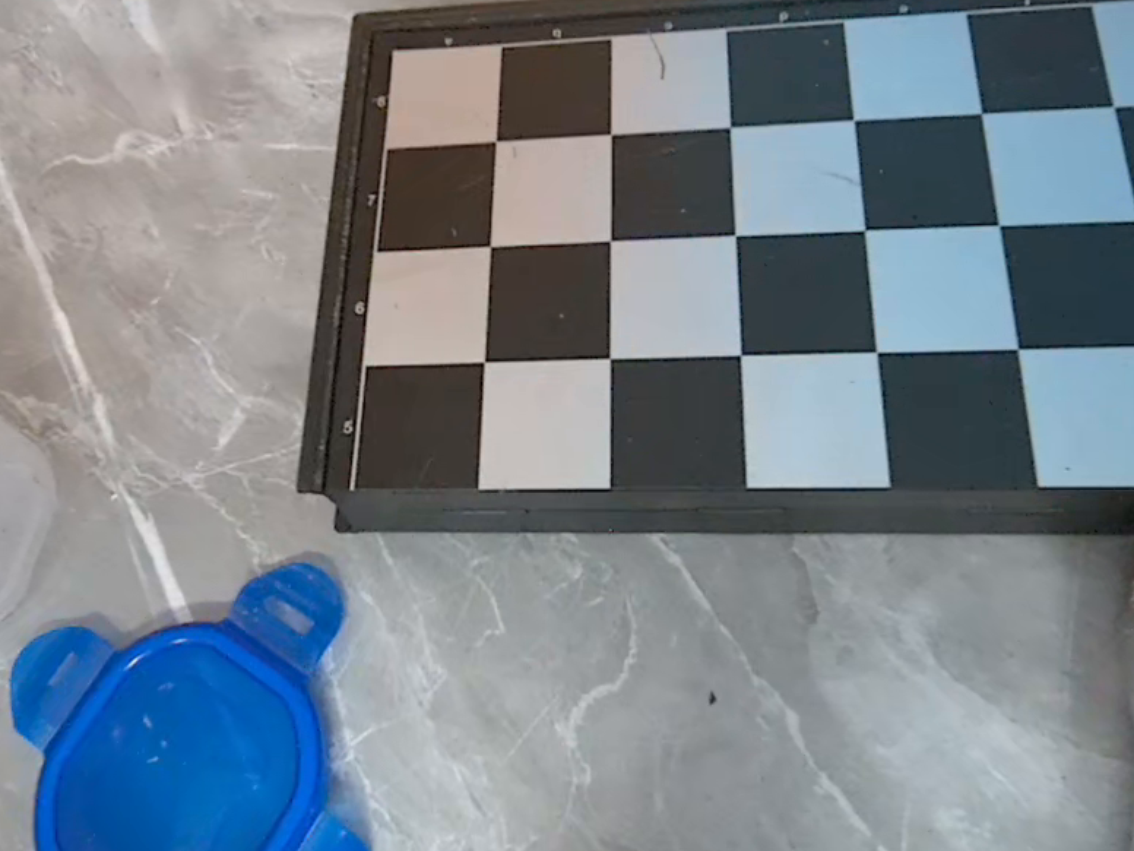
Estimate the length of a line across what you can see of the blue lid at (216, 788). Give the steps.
Physical size: about 8.5 cm
Opposite edges: (36, 808), (325, 776)
Size in pixels = sqrt((325 - 36)^2 + (808 - 776)^2) = 291 px
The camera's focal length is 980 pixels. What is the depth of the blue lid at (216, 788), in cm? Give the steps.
Depth = focal length * physical size / size in pixels = 980 * 8.5 / 291 = 28.6 cm
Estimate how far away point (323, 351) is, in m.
0.287
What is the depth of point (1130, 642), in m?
0.242
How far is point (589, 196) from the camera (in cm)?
29.4
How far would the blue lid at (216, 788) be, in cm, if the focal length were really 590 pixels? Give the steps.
Depth = focal length * physical size / size in pixels = 590 * 8.5 / 291 = 17.2 cm
